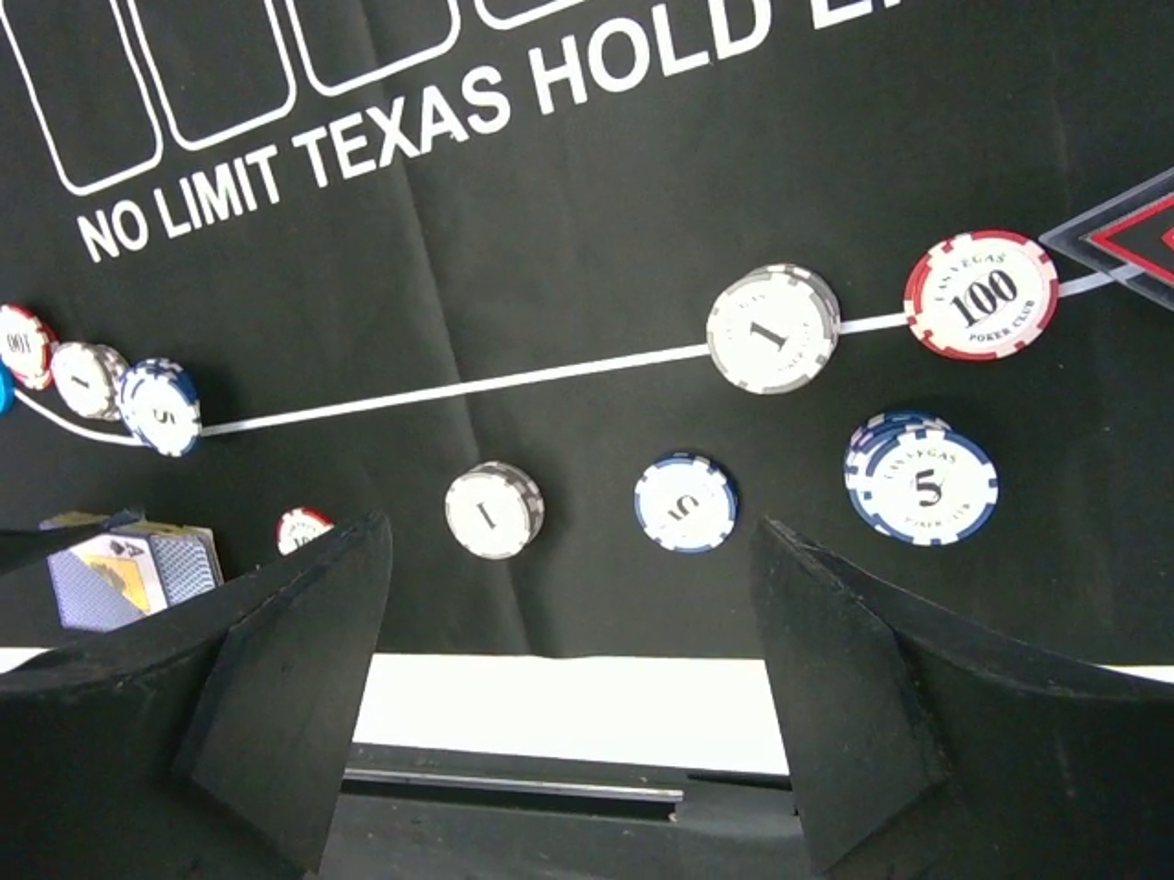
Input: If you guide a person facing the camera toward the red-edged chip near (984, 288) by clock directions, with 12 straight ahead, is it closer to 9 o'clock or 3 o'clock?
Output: 9 o'clock
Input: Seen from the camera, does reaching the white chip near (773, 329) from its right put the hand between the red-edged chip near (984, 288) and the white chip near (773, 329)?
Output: yes
